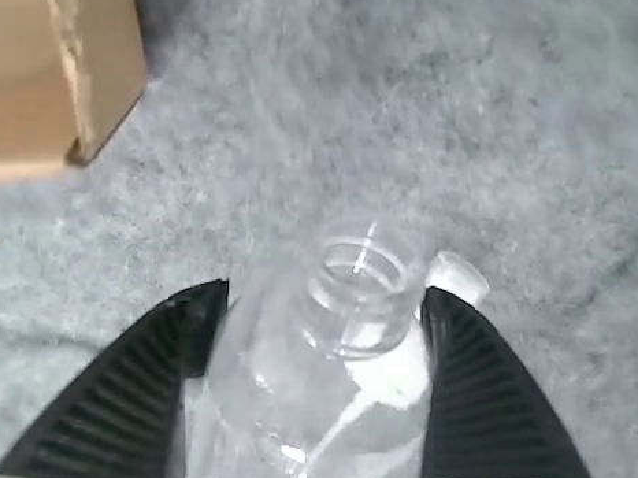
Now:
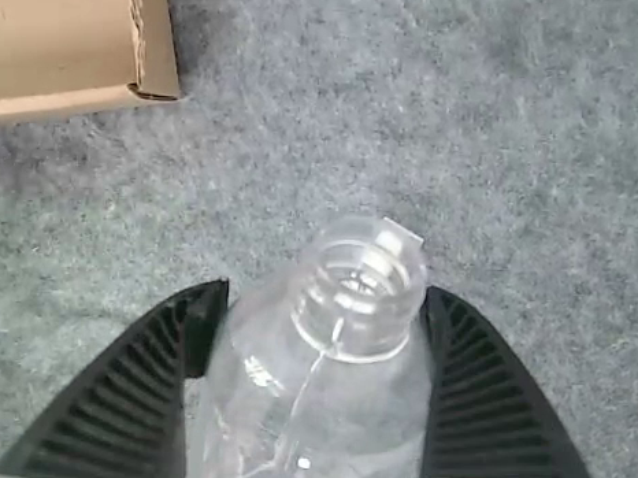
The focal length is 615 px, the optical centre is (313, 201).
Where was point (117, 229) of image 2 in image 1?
[70, 246]
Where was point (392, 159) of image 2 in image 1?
[456, 176]
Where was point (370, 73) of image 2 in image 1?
[440, 55]
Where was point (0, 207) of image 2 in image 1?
out of view
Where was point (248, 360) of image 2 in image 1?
moved
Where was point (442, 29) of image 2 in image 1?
out of view
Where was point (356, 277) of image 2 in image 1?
moved
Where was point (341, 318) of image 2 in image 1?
moved
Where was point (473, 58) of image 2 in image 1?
[596, 41]
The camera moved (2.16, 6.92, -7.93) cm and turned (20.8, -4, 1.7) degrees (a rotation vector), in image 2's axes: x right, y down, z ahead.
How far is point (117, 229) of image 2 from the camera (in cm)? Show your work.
Match in image 1: (70, 246)
Lens distortion: small
With the camera's turn undone = (70, 246) rotated by (-20.8, 4, -1.7) degrees = (102, 491)
Disparity in y = 491 − 229 = 262 px
Pixels from centre = 491 − 201 = 290 px
Depth = (focal length × move down − pixels from centre × move ahead) / disparity = (615 × 6.92 − 290 × (-7.93)) / 262 = (4255.8 − (-2299.7)) / 262 = 6555.5 / 262 = 25.0 cm
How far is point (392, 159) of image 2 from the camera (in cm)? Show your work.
Match in image 1: (456, 176)
Lens distortion: small
With the camera's turn undone = (456, 176) rotated by (-20.8, 4, -1.7) degrees = (514, 403)
Disparity in y = 403 − 159 = 244 px
Pixels from centre = 403 − 201 = 202 px
Depth = (focal length × move down − pixels from centre × move ahead) / disparity = (615 × 6.92 − 202 × (-7.93)) / 244 = (4255.8 − (-1601.86)) / 244 = 5857.66 / 244 = 24.0 cm
